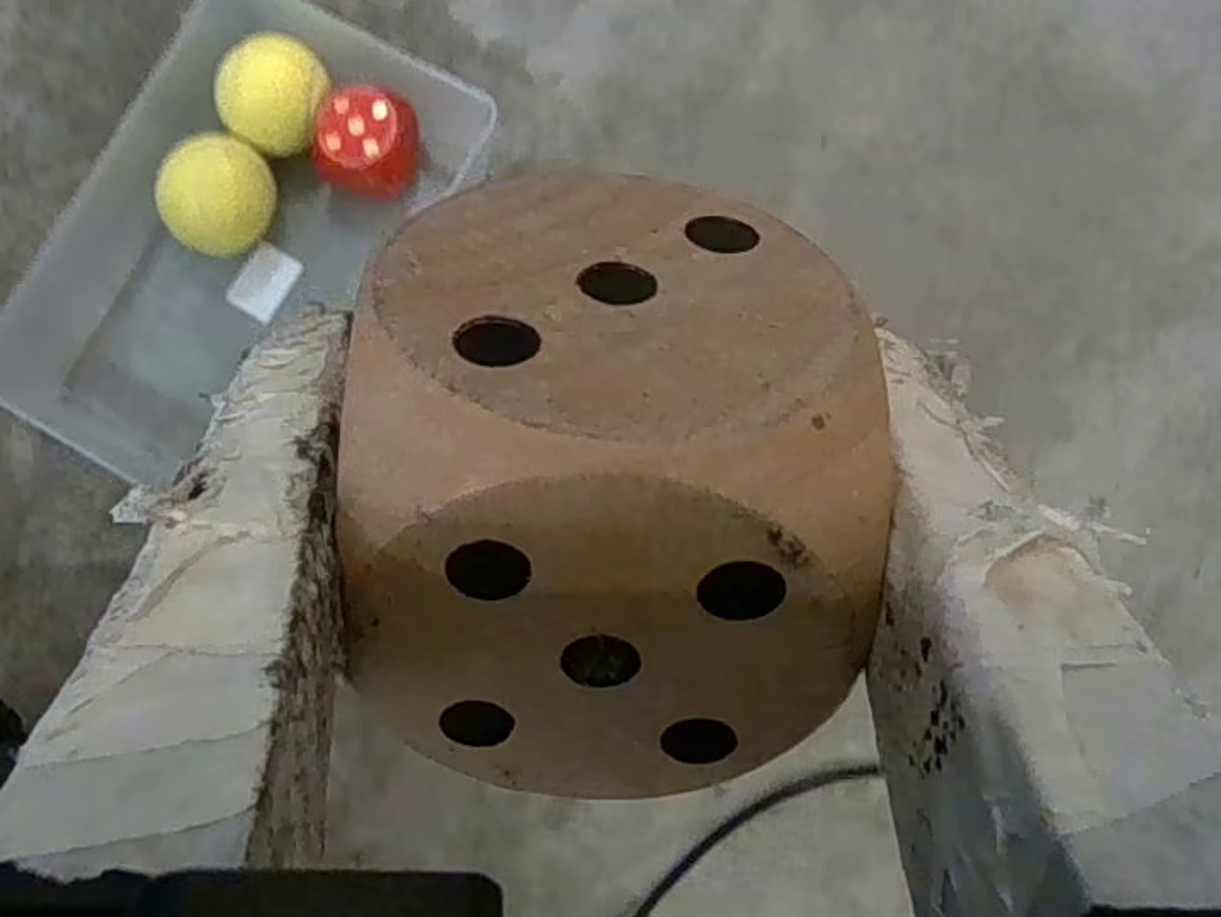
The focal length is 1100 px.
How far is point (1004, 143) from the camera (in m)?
0.64
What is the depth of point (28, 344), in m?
0.66
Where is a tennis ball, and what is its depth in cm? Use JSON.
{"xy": [216, 179], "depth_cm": 59.7}
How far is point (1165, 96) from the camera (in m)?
0.64
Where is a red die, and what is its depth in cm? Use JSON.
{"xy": [368, 119], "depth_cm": 60.2}
